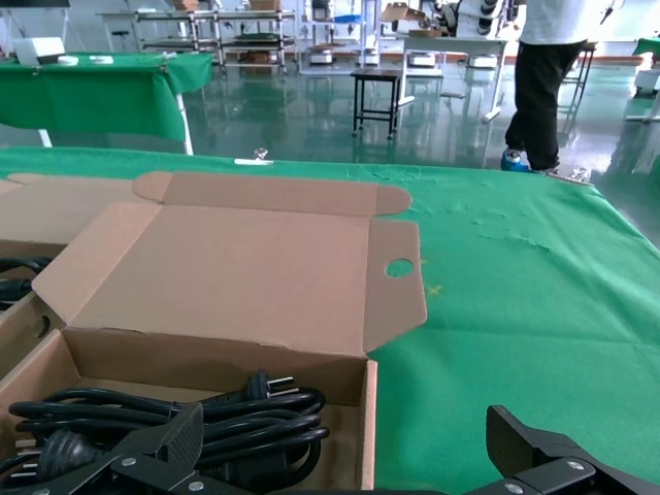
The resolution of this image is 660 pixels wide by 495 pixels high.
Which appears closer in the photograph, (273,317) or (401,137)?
(273,317)

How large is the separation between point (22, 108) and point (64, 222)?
2.271 metres

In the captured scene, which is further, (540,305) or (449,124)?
(449,124)

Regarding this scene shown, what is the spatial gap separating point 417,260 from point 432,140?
276.5 cm

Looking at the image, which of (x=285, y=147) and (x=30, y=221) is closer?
(x=30, y=221)

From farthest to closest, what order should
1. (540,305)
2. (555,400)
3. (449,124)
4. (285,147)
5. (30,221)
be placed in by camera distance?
(449,124), (285,147), (30,221), (540,305), (555,400)

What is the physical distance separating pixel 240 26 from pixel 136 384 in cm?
558.3

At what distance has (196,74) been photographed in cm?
207.1

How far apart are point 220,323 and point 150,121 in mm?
1927

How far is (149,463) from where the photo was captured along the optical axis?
9.8 centimetres

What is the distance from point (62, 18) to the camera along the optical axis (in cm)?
526.2

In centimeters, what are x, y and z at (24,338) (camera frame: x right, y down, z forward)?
(-26.3, 7.6, 34.1)

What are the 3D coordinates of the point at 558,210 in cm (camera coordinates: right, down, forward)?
(33.0, -5.7, 58.5)

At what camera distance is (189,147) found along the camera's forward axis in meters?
2.160

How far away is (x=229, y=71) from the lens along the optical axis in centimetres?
513.4

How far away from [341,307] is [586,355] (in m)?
0.223

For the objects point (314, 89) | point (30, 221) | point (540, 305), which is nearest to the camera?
point (540, 305)

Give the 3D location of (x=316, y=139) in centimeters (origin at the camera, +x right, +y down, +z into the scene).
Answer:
(-11.9, -81.7, 299.9)

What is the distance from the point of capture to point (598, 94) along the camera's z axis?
13.281 ft

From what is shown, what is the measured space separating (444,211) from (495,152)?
2.423m

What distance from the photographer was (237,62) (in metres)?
5.071

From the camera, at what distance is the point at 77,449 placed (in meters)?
0.231

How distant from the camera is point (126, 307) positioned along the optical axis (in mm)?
329
